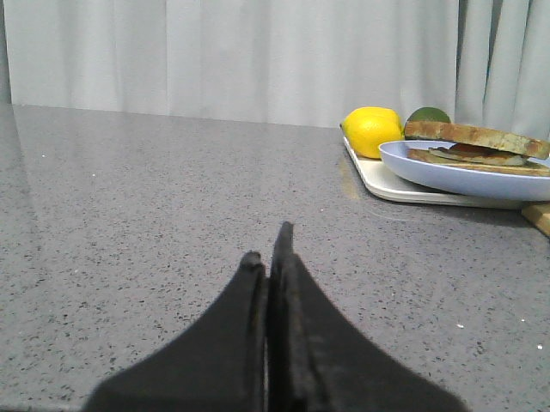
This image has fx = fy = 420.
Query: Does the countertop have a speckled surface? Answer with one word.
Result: Yes
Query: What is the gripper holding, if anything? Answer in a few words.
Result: nothing
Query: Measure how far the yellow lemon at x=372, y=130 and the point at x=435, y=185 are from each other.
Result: 16.5 cm
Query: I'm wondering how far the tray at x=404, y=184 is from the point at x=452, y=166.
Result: 5.7 cm
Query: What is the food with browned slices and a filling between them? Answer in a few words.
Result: a sandwich
